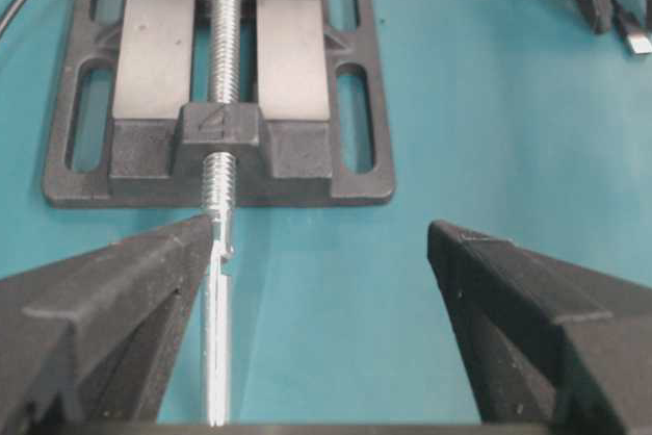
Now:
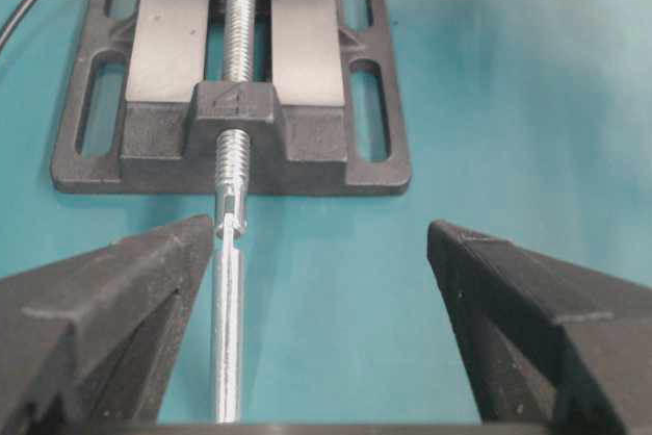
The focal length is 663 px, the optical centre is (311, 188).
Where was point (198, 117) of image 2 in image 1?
[184, 141]
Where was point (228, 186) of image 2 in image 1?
[214, 212]
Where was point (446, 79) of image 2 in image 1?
[432, 81]
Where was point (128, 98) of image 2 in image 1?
[115, 115]
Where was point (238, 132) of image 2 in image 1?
[224, 155]
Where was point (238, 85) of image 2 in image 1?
[223, 107]
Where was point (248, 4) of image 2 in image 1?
[233, 15]
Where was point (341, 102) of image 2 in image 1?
[326, 116]
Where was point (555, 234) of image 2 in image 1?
[535, 242]
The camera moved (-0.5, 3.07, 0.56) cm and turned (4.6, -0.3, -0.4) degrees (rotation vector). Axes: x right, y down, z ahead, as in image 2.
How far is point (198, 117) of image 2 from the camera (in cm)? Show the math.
Same point in image 1: (184, 141)
Lens distortion: small
With the camera's turn undone = (184, 141) rotated by (-4.6, 0.3, 0.4) degrees = (188, 193)
Parallax in y = 193 − 117 = 76 px
Pixels from centre = 193 − 188 = 5 px
Depth = (focal length × move down − pixels from centre × move ahead) / parallax = (663 × 3.07 − 5 × 0.56) / 76 = (2035.41 − 2.8) / 76 = 2032.61 / 76 = 26.7 cm
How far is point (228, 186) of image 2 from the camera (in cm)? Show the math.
Same point in image 1: (214, 212)
Lens distortion: small
With the camera's turn undone = (214, 212) rotated by (-4.6, 0.3, 0.4) degrees = (217, 265)
Parallax in y = 265 − 186 = 79 px
Pixels from centre = 265 − 188 = 77 px
Depth = (focal length × move down − pixels from centre × move ahead) / parallax = (663 × 3.07 − 77 × 0.56) / 79 = (2035.41 − 43.12) / 79 = 1992.29 / 79 = 25.2 cm
